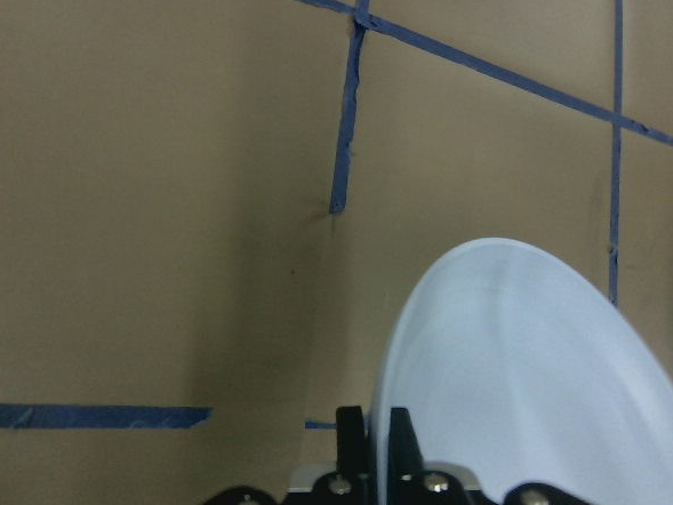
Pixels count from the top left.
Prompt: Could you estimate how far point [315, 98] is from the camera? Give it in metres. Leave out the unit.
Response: 0.306

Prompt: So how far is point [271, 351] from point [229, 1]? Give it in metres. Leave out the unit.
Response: 0.190

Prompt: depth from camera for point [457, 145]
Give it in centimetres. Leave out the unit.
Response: 35.2

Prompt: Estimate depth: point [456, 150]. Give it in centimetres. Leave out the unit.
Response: 35.1

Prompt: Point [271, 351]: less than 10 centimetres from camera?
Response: No.

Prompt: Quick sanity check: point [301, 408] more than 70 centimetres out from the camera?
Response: No.

